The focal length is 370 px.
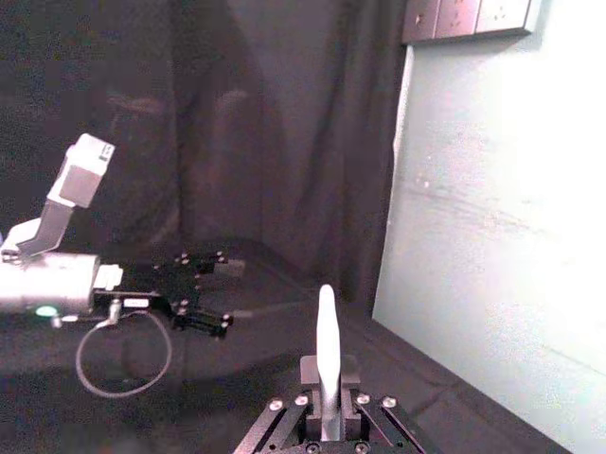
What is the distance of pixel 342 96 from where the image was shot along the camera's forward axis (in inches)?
33.59

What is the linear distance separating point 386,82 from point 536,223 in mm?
436

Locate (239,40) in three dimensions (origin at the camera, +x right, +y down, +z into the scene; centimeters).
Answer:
(-13.1, -38.8, 76.4)

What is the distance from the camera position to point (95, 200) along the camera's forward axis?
2.455 ft

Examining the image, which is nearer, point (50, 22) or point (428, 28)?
point (50, 22)

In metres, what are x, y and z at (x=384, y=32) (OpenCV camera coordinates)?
(0.182, -0.432, 0.818)

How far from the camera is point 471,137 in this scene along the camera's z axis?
0.754m

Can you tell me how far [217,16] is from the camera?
2.407ft

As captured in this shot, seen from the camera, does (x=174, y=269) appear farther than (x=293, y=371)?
No

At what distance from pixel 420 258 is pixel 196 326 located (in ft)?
2.116

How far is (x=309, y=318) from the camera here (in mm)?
581

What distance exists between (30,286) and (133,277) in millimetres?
86

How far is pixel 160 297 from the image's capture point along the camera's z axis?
14.44 inches

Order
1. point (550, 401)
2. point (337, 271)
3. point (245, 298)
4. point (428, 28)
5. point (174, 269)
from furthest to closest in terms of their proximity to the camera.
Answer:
1. point (337, 271)
2. point (428, 28)
3. point (550, 401)
4. point (245, 298)
5. point (174, 269)

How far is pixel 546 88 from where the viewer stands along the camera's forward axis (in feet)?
2.086

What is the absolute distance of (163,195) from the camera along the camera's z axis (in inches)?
31.92

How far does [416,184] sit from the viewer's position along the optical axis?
876 millimetres

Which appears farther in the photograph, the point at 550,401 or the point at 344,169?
the point at 344,169

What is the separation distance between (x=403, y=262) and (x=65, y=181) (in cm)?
78.5

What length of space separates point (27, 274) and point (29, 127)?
475mm

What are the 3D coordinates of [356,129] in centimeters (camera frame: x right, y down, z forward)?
(12.7, -23.2, 87.4)

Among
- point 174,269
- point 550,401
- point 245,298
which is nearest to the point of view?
point 174,269

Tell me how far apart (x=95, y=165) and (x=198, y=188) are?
57.7 cm
